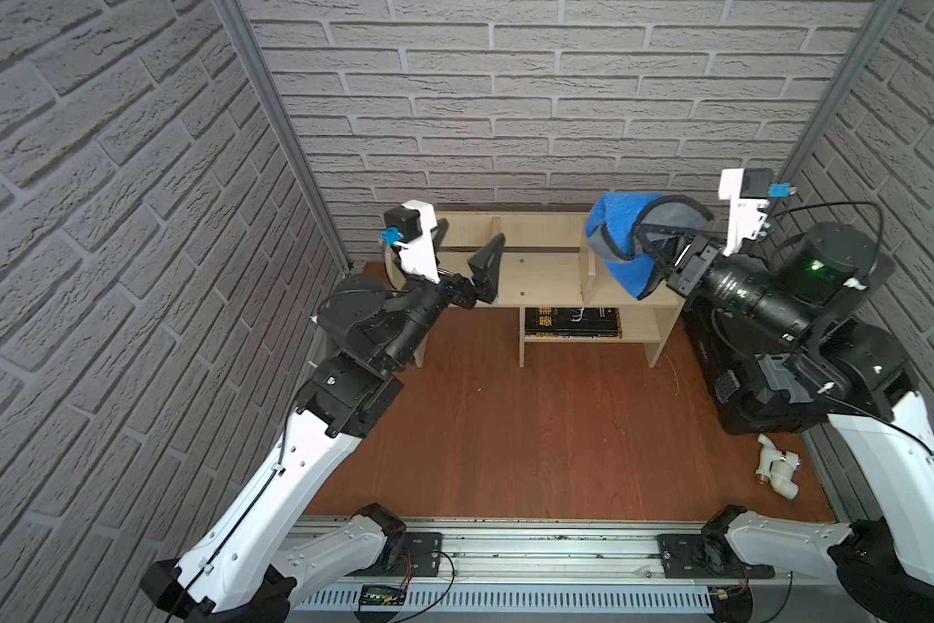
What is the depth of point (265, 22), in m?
0.781
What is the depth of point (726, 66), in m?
0.840
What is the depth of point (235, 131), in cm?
78.4
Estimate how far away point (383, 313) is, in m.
0.394
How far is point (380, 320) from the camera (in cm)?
39.7
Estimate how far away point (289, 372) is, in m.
0.985
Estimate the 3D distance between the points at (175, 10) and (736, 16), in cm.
96.1
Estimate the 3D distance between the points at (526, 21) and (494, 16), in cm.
6.0
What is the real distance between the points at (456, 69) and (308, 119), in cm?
36.5
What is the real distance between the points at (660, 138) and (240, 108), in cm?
89.5
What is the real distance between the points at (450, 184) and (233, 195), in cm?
47.0
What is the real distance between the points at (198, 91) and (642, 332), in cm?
95.6
